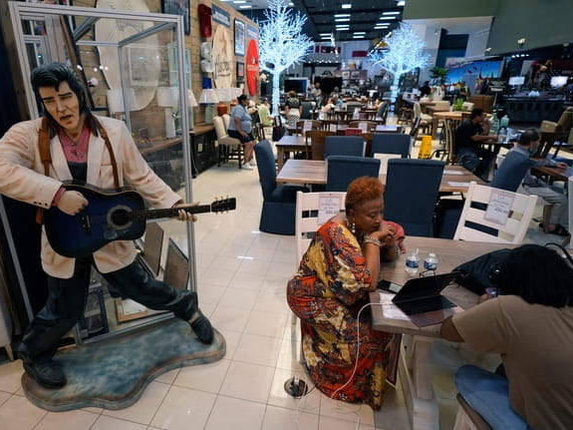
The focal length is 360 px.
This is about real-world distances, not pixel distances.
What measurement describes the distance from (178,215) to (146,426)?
112cm

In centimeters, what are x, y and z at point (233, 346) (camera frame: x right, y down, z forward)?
(-36, 89, 240)

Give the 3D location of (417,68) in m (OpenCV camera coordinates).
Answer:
(6.58, -7.49, 19.12)

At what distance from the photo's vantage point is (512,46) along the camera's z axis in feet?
37.4

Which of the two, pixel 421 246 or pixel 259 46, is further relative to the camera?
pixel 259 46

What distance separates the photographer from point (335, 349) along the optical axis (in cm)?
196

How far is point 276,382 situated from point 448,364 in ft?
3.74

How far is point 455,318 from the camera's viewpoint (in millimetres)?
1408

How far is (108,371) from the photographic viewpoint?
6.77 feet

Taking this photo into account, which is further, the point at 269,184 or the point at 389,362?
the point at 269,184

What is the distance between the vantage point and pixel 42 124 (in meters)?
1.55

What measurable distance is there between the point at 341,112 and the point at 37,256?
8369 millimetres

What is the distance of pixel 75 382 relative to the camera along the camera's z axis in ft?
6.47

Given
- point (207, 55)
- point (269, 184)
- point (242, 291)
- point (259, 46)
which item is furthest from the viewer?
point (259, 46)

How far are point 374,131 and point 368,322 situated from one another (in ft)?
17.5

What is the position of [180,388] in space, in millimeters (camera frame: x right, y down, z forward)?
(-623, 1017, 2046)

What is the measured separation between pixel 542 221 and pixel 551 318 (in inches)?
161

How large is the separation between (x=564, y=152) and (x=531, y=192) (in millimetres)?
5604

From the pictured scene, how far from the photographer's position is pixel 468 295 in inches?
70.5

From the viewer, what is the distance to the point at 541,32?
32.3ft

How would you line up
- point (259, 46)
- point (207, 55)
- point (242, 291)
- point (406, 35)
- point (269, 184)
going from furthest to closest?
point (406, 35), point (259, 46), point (207, 55), point (269, 184), point (242, 291)

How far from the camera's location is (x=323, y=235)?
181cm

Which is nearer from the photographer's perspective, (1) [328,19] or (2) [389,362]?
(2) [389,362]
